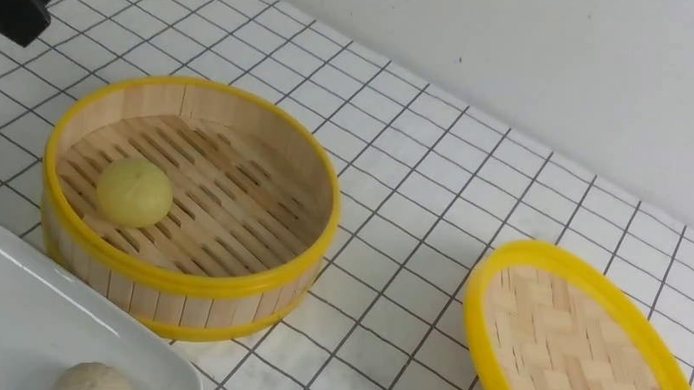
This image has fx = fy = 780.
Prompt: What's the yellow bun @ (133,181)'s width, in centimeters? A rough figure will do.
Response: 5 centimeters.

